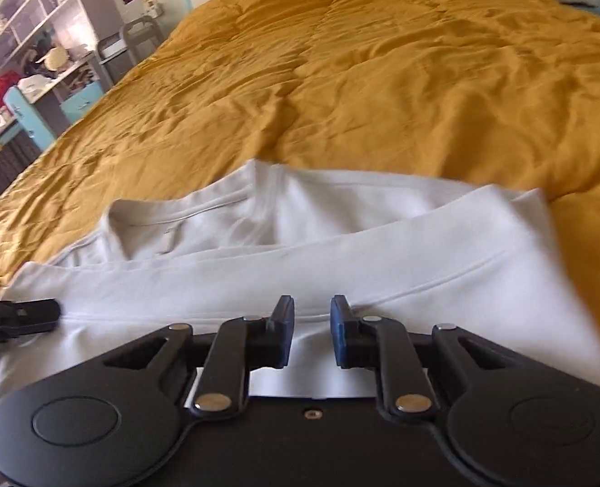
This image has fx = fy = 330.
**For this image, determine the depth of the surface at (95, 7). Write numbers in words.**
One hundred twenty-nine centimetres.

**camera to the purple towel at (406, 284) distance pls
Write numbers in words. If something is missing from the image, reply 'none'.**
none

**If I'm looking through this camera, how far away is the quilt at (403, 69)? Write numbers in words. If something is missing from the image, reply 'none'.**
Thirty-four centimetres.

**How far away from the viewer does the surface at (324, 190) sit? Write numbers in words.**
Twenty-four centimetres.

